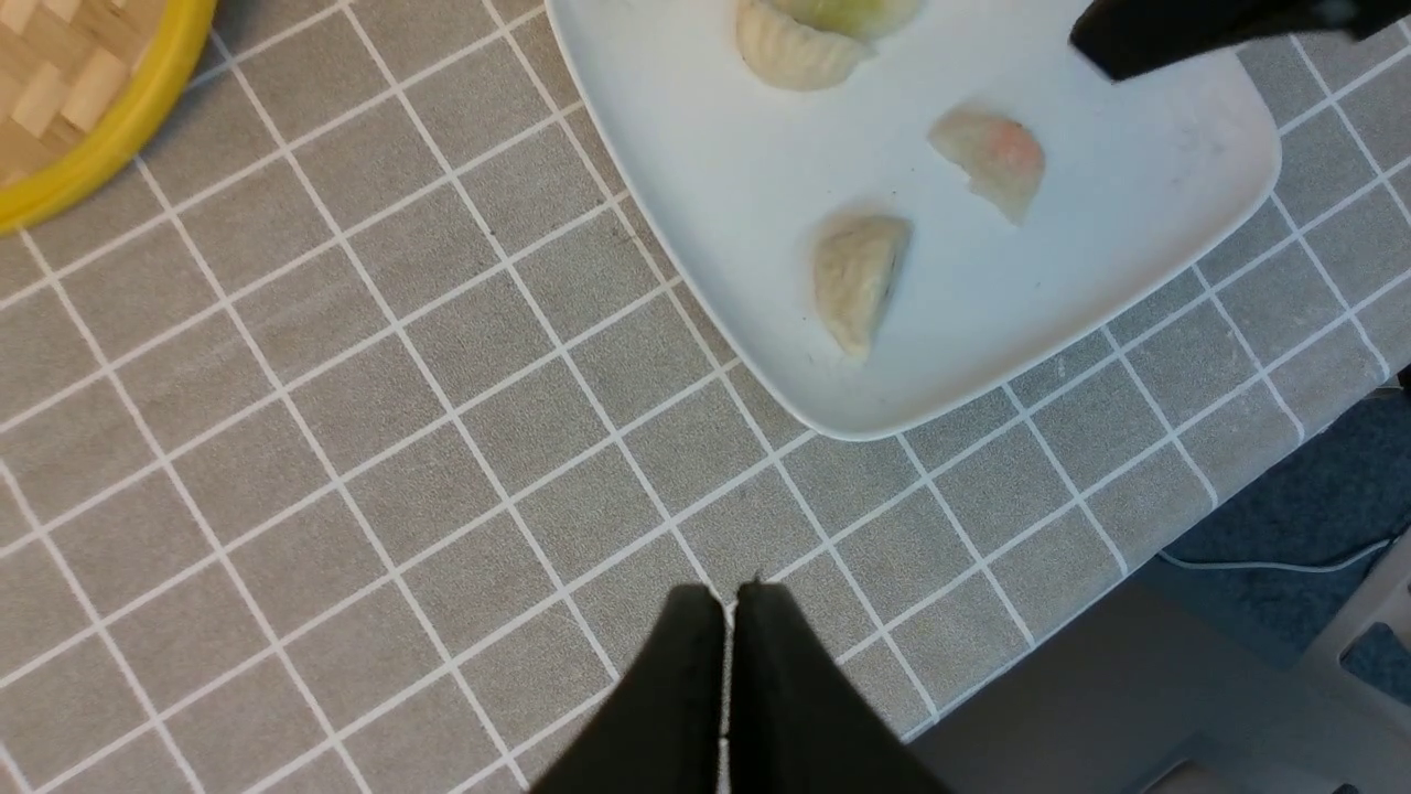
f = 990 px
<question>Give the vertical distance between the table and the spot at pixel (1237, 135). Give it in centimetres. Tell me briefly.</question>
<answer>It's 1.8 cm up.</answer>
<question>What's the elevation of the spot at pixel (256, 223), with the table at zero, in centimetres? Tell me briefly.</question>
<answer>Its height is 0.0 cm.</answer>
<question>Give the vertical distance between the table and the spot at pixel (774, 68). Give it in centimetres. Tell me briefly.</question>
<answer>Its height is 1.6 cm.</answer>
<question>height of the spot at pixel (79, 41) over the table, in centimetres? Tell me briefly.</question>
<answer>It's 1.8 cm up.</answer>
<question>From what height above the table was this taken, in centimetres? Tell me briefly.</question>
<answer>The camera is at 38.0 cm.</answer>
